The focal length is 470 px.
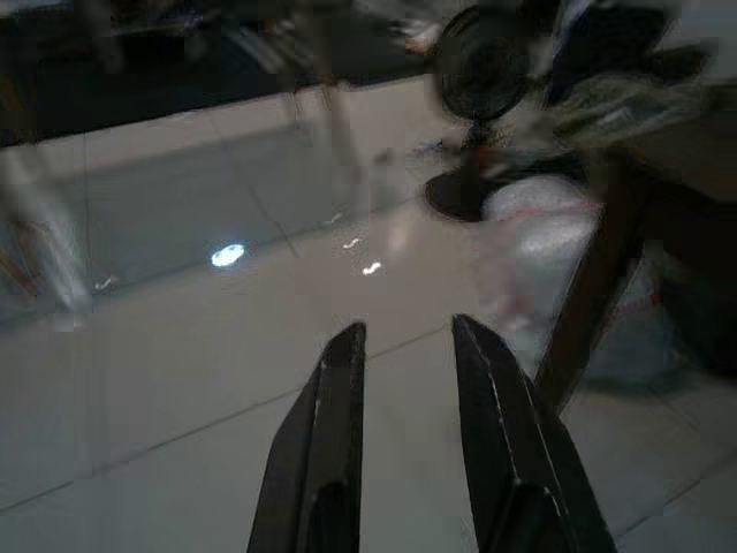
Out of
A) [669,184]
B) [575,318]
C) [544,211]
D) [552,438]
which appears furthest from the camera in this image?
[544,211]

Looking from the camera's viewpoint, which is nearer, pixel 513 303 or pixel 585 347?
pixel 585 347

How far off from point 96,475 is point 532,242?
0.99 m

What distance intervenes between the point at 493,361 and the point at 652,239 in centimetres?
45.4

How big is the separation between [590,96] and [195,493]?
125.9 centimetres

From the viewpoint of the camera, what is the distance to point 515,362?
0.299ft

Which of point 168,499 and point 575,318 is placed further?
point 168,499

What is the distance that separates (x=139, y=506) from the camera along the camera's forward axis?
841mm

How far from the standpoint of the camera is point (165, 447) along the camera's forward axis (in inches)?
35.88

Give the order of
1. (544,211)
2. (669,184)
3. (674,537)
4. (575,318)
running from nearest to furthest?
(669,184), (575,318), (674,537), (544,211)

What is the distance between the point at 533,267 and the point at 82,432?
98.5 centimetres

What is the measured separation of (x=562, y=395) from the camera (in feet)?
2.26

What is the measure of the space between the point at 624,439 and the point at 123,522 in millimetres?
975

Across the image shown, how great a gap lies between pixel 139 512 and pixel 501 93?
1.30 metres

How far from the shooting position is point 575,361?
64.3 cm

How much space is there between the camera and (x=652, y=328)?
952 mm

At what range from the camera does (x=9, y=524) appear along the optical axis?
0.83 metres

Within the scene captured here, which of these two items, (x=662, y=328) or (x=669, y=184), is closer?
(x=669, y=184)

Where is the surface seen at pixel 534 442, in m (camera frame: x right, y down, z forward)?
(0.025, 0.027, 0.073)

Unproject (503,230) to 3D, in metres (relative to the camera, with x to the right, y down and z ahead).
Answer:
(0.315, -0.104, 1.128)

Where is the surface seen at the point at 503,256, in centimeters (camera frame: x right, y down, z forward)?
(31.6, -4.2, 113.1)

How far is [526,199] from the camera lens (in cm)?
111.7

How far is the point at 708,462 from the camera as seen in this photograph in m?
0.92
